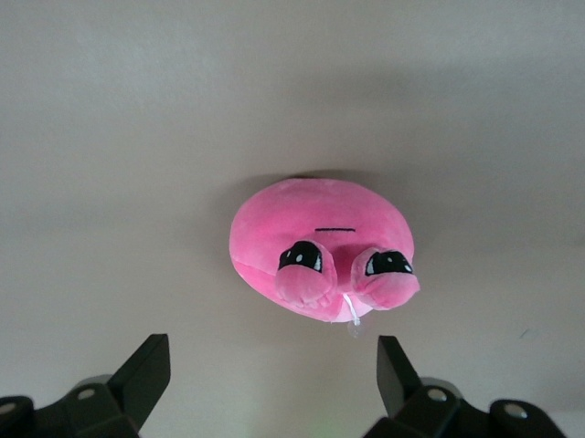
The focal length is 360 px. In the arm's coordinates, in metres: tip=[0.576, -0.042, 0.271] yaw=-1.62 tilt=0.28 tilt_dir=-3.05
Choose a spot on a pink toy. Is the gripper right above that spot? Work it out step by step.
Pink toy: at (319, 255)
Where the gripper would land: (275, 228)
Offset right in the picture ≈ 0.033 m
Offset up in the picture ≈ -0.004 m
Picture right, in the arm's axes = (cos(yaw), sin(yaw)) = (cos(-1.62), sin(-1.62)) = (-0.049, -0.999)
Picture up, in the arm's axes = (-sin(yaw), cos(yaw)) = (0.999, -0.049)
Move = offset right · picture right + offset up · picture up = 0.033 · (-0.049, -0.999) + (-0.004) · (0.999, -0.049) = (-0.006, -0.033) m
Target = tip + move = (0.576, -0.042) + (-0.006, -0.033) = (0.570, -0.075) m
Distance to move = √((-0.006)² + (-0.033)²) = 0.034 m
Lined up (within 0.02 m)? 0.034 ≥ 0.02, so no
